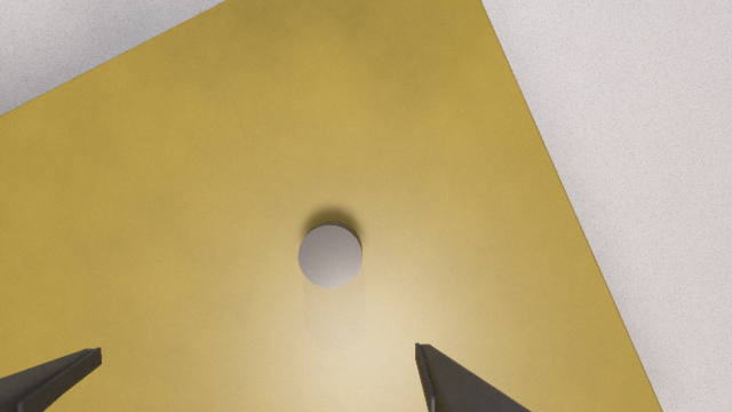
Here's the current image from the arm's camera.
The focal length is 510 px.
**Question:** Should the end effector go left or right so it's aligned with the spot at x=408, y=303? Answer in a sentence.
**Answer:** Compared with the jaws, the spot at x=408, y=303 is off to the right.

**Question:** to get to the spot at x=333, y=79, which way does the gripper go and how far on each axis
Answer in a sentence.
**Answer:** The move that takes the tool tip to the spot at x=333, y=79, in its own frame, is 1.0 centimeters to the right, 11.9 centimeters up and 23.0 centimeters forward.

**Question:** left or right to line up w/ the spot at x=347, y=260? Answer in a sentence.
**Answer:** Relative to the end effector, the spot at x=347, y=260 falls on the right.

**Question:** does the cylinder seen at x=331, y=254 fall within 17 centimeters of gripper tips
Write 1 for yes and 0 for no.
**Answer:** 0

